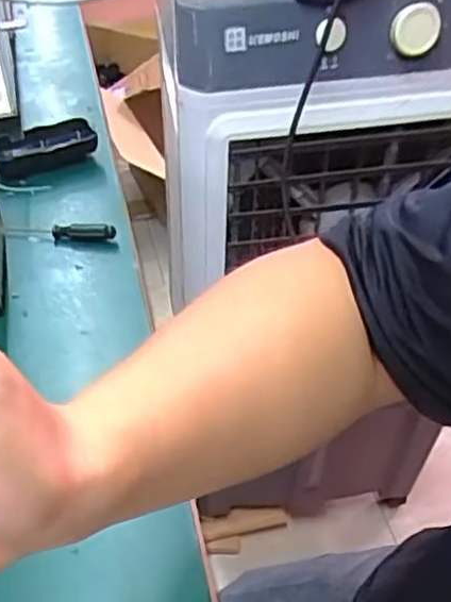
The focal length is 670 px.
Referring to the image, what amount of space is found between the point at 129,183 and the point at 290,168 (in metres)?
1.285

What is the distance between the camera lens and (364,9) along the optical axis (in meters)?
0.669

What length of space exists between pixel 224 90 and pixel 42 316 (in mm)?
281

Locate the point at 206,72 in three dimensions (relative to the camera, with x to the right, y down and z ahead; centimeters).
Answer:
(-2.3, -20.1, 67.4)

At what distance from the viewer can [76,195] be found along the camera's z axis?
0.688 meters

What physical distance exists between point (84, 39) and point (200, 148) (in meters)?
0.307

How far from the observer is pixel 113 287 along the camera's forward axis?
583mm

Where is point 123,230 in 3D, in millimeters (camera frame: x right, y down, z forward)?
(-96, -62, 637)

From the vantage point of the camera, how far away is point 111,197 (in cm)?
68.5

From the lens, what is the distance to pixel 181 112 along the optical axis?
704mm

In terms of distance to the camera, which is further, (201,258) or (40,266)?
(201,258)

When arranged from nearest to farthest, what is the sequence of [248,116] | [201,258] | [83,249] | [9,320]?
[9,320], [83,249], [248,116], [201,258]

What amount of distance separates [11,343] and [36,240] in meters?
0.130

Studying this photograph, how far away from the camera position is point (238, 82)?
684 millimetres

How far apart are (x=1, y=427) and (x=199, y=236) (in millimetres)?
626

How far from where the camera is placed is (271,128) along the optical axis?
70.0cm

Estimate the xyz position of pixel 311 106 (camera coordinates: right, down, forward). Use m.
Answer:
(0.073, -0.172, 0.690)

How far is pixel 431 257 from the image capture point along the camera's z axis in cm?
33.1

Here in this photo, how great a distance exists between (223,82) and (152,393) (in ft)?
1.596

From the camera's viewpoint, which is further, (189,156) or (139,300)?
(189,156)

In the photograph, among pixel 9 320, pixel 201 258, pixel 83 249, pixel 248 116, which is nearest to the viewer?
pixel 9 320

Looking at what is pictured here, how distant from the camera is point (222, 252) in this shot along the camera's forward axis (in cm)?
77.8

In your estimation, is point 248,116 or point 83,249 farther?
point 248,116
